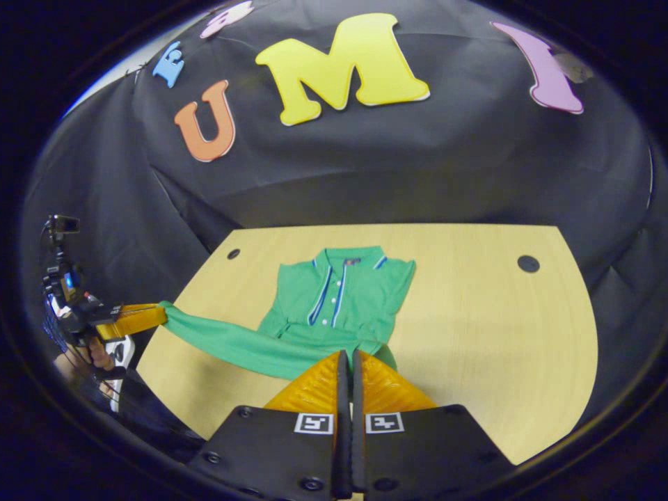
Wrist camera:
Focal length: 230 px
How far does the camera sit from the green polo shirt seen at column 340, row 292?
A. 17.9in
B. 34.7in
A
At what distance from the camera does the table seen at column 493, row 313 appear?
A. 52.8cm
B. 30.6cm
B
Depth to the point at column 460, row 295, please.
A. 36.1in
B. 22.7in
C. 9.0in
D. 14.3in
D
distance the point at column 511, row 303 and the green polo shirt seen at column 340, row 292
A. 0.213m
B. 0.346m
B
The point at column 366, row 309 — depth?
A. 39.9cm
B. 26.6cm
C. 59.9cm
A
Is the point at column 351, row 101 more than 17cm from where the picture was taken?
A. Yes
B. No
A
